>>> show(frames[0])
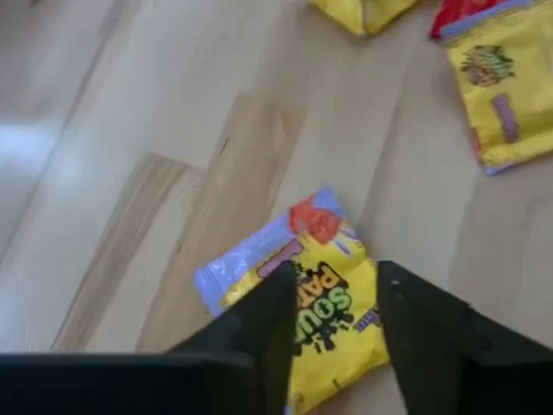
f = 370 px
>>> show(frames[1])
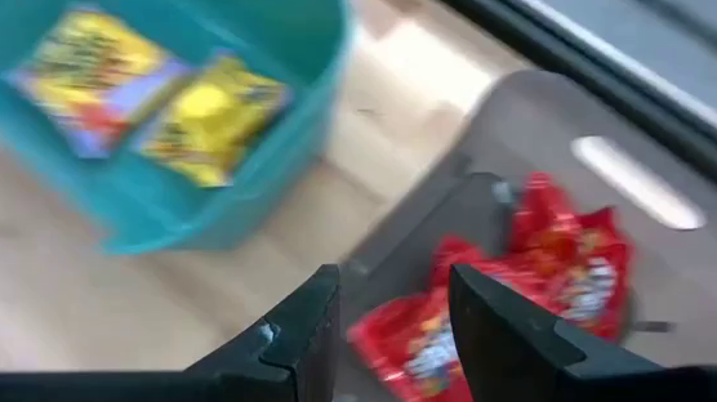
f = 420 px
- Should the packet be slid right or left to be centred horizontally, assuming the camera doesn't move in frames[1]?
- right
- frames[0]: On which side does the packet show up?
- right
